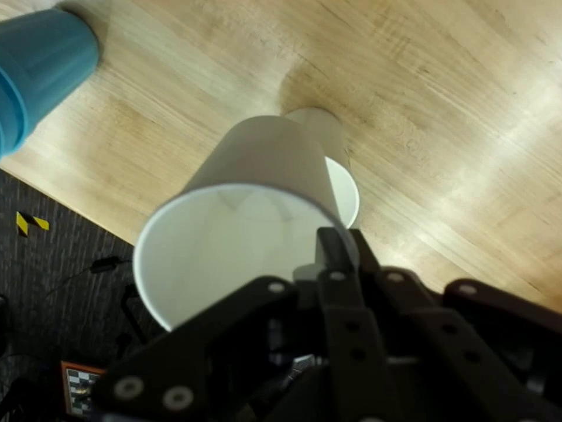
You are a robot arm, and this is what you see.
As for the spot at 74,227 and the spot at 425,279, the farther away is the spot at 74,227.
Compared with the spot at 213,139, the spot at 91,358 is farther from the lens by two hundred five centimetres.
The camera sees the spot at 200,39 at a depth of thirty-two centimetres.
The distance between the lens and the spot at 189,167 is thirty-nine centimetres.
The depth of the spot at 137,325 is two hundred centimetres.
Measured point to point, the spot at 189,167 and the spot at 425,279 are twenty-five centimetres apart.
